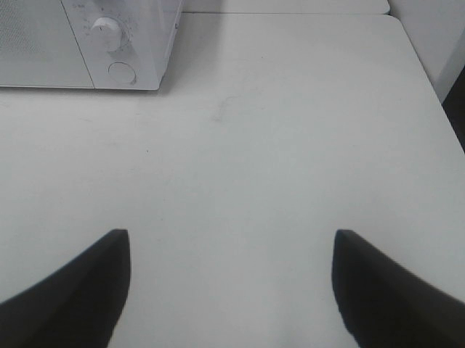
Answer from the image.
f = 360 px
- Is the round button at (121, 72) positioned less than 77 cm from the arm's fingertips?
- yes
